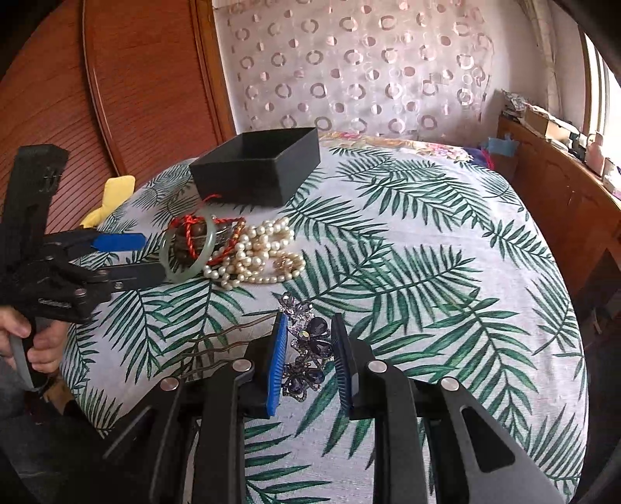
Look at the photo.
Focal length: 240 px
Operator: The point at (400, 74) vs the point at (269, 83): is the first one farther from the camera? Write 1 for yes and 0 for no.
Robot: 0
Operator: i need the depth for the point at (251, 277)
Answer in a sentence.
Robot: The point at (251, 277) sits about 7.0 inches away.
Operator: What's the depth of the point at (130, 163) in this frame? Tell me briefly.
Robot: 28.6 inches from the camera.
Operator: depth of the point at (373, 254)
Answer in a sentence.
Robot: The depth is 7.3 inches.
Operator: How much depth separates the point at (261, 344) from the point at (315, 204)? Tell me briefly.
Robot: 6.2 inches farther.
